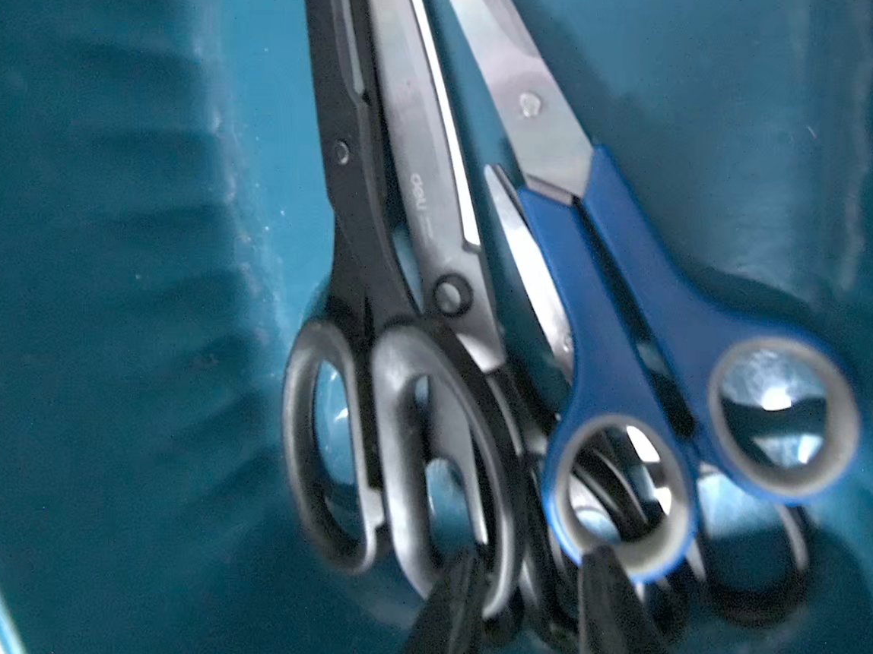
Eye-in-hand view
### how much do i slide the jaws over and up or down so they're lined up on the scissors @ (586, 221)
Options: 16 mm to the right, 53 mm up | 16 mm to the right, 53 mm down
16 mm to the right, 53 mm up

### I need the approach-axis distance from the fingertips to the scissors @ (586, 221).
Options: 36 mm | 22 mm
36 mm

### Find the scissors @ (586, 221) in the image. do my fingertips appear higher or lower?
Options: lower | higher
lower

